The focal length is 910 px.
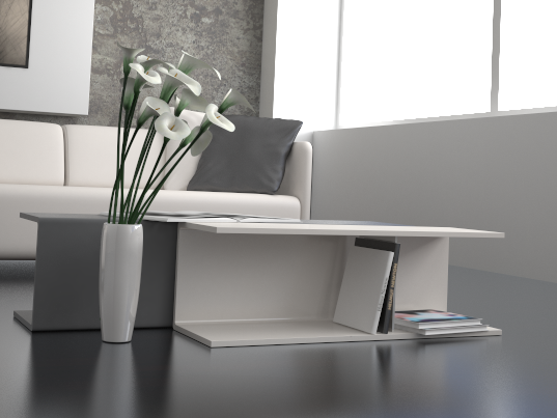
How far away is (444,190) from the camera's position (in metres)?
5.58

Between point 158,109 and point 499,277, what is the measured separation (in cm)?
296

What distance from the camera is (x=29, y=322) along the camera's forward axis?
8.60 feet

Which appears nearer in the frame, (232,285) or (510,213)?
(232,285)

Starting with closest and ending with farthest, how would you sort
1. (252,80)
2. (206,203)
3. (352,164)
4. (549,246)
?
(206,203) → (549,246) → (352,164) → (252,80)

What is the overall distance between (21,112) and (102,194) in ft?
8.85

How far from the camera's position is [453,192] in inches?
216

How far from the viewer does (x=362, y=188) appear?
21.3ft

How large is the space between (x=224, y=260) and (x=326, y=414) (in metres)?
1.02

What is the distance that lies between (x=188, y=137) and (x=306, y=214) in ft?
7.07

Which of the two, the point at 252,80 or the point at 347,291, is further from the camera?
the point at 252,80

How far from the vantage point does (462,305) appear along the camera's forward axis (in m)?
3.58

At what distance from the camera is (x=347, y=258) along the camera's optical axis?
2.88m

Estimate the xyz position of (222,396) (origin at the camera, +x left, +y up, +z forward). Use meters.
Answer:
(0.11, -0.38, 1.90)

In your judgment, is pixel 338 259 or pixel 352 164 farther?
pixel 352 164

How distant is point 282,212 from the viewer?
15.0ft

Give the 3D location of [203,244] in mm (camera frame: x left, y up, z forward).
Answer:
(221, -102, 2723)

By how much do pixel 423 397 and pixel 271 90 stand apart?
211 inches

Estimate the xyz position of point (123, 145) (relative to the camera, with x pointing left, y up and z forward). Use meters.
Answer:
(0.40, 0.17, 2.37)

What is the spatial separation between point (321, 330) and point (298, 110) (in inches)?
183

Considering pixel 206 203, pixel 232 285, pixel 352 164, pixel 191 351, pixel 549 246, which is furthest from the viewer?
pixel 352 164

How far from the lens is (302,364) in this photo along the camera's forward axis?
2.27 metres

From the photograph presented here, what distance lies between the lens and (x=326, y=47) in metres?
7.28
